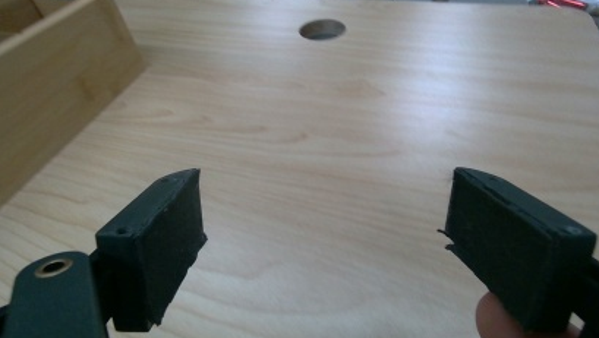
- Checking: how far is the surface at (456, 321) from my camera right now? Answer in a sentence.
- Along the camera's viewing axis, the surface at (456, 321) is 5.6 inches out.
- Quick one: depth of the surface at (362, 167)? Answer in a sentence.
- From where the picture was taken, the surface at (362, 167) is about 8.1 inches away.
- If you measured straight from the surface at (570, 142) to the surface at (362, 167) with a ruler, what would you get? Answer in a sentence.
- The distance separating the surface at (570, 142) and the surface at (362, 167) is roughly 5.3 inches.
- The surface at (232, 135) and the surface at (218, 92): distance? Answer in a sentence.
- The straight-line distance between the surface at (232, 135) and the surface at (218, 92) is 2.4 inches.
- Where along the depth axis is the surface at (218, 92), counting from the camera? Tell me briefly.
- The depth of the surface at (218, 92) is 10.9 inches.
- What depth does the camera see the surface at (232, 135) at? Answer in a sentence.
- In this image, the depth of the surface at (232, 135) is roughly 9.3 inches.
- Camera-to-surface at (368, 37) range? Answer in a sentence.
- The surface at (368, 37) lies at roughly 12.4 inches from the camera.
